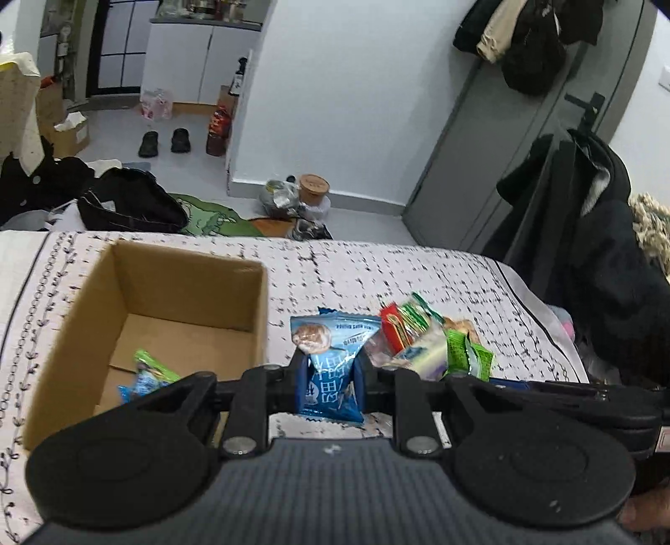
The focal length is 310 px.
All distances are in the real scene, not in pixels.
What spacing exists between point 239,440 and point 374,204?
160.4 centimetres

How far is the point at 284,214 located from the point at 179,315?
102.8cm

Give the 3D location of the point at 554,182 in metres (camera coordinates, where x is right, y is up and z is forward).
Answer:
(0.423, 0.182, 0.457)

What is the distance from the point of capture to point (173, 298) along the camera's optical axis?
0.282 meters

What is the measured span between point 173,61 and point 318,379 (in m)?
2.507

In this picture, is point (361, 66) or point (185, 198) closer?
point (361, 66)

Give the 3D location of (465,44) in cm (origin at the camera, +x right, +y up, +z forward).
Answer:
(55.7, 97.7, 93.1)

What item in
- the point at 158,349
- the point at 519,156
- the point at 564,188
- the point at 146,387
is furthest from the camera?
the point at 519,156

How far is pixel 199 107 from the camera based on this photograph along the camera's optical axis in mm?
1962

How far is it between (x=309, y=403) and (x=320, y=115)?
1298 mm

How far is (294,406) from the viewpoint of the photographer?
0.097m

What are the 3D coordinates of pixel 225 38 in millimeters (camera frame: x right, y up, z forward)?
(-759, 1730, 1652)

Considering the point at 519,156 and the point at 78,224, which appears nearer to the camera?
the point at 78,224

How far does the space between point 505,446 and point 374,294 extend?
1.238ft

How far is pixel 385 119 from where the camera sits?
1.262 metres

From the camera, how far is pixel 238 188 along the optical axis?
132.6 cm

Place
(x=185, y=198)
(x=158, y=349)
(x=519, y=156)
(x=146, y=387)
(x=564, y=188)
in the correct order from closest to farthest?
1. (x=146, y=387)
2. (x=158, y=349)
3. (x=564, y=188)
4. (x=519, y=156)
5. (x=185, y=198)

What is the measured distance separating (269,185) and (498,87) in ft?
3.575

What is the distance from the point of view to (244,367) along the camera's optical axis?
0.955 feet

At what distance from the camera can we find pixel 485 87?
3.549 ft

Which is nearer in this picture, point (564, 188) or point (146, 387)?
point (146, 387)

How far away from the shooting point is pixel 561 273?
18.27 inches

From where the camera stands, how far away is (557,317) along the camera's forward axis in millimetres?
452
